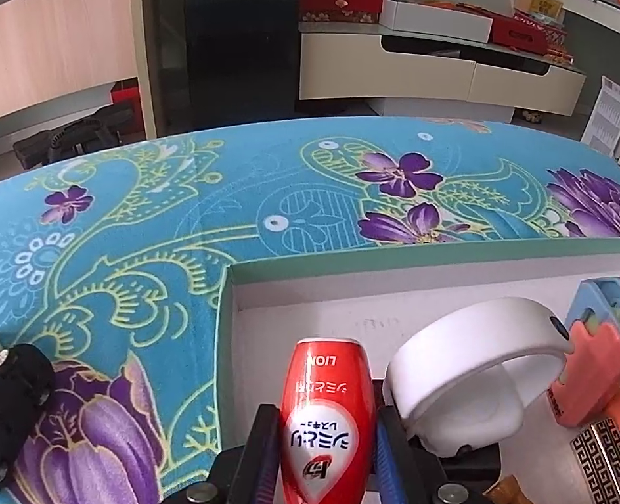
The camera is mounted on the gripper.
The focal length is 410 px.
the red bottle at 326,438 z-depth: 99 mm
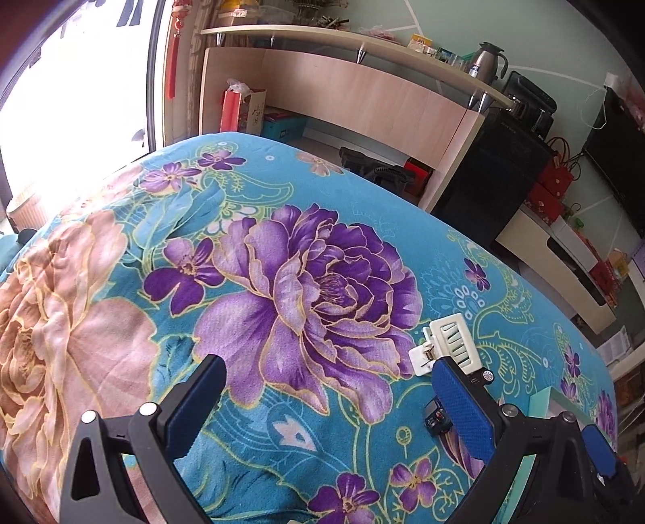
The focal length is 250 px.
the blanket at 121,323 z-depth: 133 mm
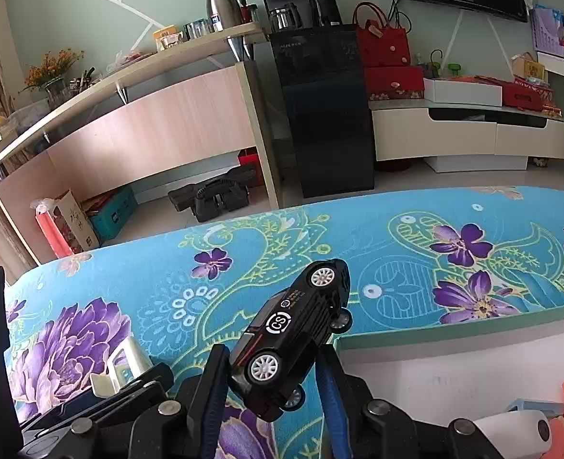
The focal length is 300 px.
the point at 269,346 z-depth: 97 mm
